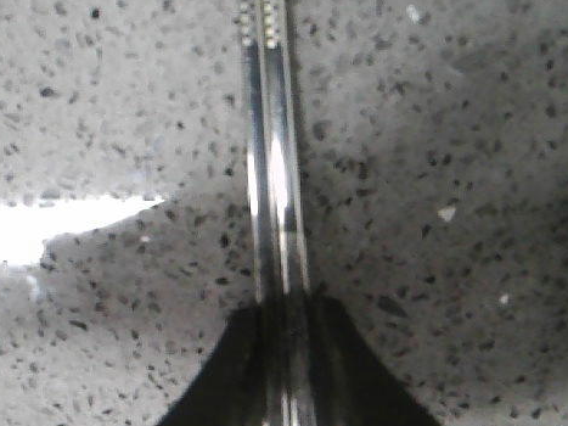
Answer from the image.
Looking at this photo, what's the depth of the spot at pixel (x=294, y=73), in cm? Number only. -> 11.1
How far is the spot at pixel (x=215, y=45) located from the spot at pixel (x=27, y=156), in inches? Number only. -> 1.7
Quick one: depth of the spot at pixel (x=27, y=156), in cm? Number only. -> 11.5
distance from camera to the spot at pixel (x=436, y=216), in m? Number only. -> 0.119
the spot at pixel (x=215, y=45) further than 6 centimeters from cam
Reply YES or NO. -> YES
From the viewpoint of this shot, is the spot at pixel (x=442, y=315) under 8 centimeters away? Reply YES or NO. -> NO
